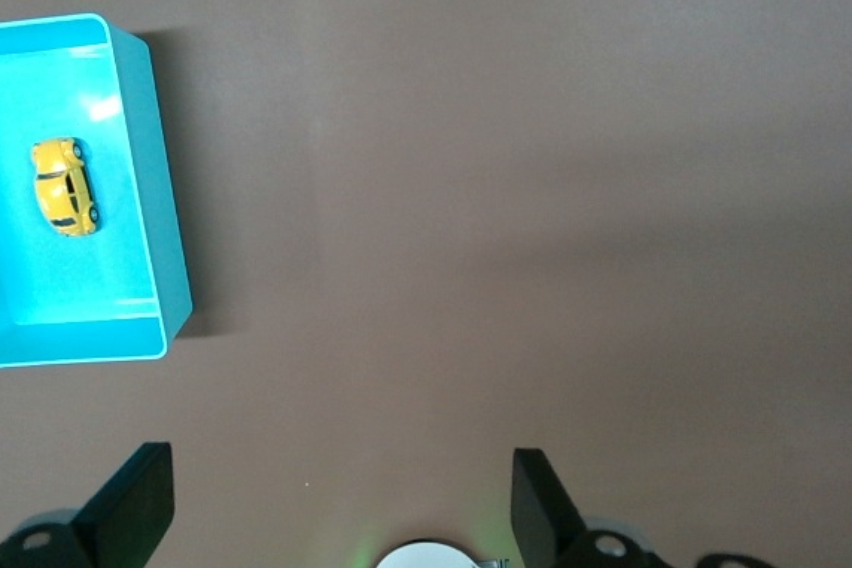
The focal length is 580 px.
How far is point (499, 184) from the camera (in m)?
0.609
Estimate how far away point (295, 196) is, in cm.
62.3
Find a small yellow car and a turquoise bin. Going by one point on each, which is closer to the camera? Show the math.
Small yellow car: at (63, 188), depth ≈ 59.4 cm
Turquoise bin: at (15, 292), depth ≈ 66.9 cm
Depths: 59.4 < 66.9
Answer: small yellow car
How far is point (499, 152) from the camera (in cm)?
60.0
